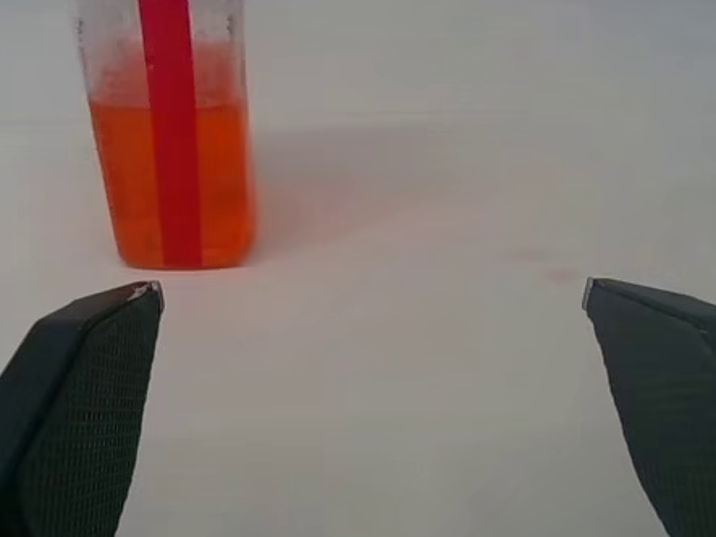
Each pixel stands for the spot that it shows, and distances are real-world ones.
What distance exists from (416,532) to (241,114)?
116mm

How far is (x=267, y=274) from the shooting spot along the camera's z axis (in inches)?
7.72

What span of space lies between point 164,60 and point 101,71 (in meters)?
0.02

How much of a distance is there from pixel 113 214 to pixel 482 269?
0.375ft

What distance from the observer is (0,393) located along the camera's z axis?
0.215 ft

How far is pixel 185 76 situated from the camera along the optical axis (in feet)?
0.55

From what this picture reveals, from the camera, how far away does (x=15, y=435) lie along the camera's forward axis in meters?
0.06

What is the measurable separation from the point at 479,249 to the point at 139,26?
122 millimetres

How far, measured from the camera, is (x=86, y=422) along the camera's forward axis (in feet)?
0.23

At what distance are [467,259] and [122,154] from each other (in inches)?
4.34

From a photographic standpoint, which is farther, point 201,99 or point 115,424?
point 201,99

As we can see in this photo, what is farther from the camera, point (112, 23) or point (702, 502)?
point (112, 23)

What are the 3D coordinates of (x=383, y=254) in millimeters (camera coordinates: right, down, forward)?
(8, -5, 207)

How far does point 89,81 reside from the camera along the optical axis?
0.547 feet

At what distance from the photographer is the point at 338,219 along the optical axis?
0.725 feet

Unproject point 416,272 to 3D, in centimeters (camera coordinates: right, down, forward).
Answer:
(1.8, 0.1, 20.1)

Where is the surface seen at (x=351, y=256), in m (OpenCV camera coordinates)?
(-0.002, -0.004, 0.206)

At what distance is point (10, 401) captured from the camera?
64mm

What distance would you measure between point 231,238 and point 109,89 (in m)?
0.06

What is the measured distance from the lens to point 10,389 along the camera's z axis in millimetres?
66

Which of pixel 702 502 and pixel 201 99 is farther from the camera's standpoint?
pixel 201 99
